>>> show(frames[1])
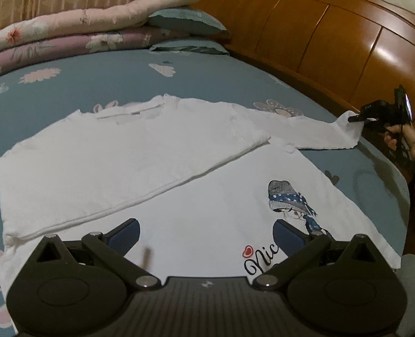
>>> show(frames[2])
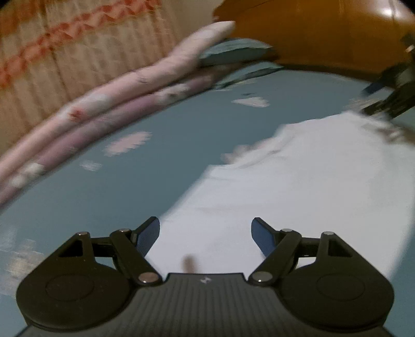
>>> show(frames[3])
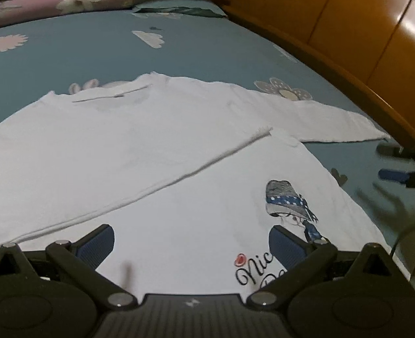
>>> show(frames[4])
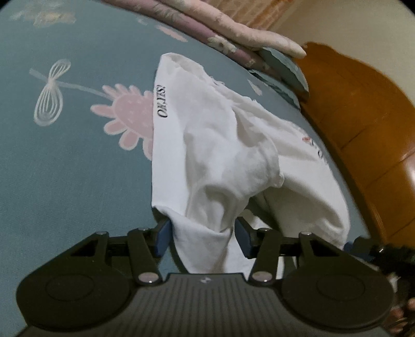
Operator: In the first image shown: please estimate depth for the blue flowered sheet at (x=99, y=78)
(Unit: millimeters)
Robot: 443 mm
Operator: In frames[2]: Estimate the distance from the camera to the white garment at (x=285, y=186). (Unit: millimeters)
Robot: 245 mm
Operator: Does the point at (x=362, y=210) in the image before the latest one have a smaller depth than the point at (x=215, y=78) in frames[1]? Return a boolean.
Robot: True
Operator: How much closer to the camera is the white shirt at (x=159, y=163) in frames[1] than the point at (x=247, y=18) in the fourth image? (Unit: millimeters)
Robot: 1514 mm
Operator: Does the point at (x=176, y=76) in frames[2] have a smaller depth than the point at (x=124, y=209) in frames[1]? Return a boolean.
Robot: False
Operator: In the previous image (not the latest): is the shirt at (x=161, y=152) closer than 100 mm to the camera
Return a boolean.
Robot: False
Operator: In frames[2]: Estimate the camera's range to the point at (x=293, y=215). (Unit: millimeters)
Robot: 206 mm
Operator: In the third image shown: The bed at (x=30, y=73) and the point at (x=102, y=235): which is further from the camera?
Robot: The bed at (x=30, y=73)
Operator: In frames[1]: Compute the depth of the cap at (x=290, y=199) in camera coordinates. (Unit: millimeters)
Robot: 258 mm
